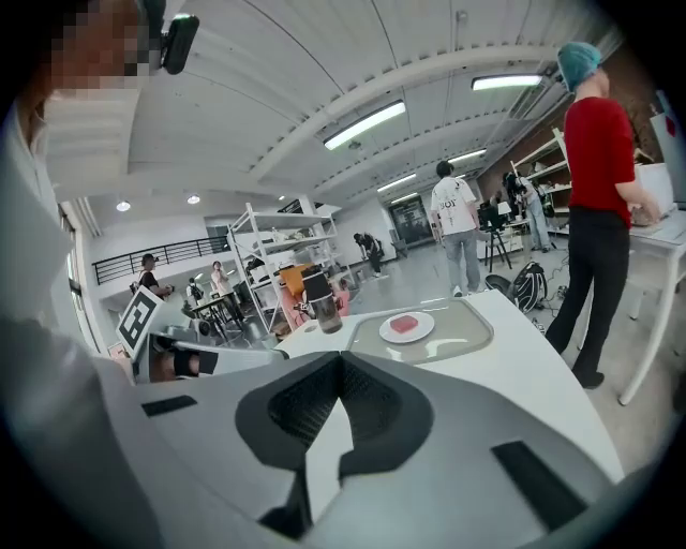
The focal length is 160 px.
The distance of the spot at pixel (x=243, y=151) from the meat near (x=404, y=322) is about 290.7cm.
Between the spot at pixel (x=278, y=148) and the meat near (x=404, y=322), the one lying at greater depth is the spot at pixel (x=278, y=148).
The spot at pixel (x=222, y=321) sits 388.3cm from the camera.
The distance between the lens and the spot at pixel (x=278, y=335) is 219.7cm.
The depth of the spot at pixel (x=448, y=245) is 171.8cm.
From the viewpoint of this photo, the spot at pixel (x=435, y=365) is 26.8cm away.
